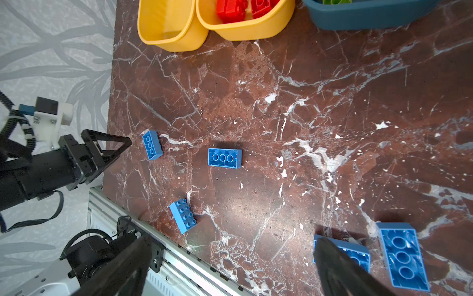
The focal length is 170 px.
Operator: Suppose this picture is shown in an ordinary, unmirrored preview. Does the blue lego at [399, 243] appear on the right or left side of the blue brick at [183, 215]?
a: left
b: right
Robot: b: right
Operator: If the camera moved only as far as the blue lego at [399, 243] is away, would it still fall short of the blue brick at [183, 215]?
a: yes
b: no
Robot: a: yes
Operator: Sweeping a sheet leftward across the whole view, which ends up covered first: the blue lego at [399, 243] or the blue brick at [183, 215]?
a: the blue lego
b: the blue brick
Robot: a: the blue lego
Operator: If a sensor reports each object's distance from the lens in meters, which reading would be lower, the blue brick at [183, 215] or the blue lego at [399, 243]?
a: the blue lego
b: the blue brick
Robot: a: the blue lego
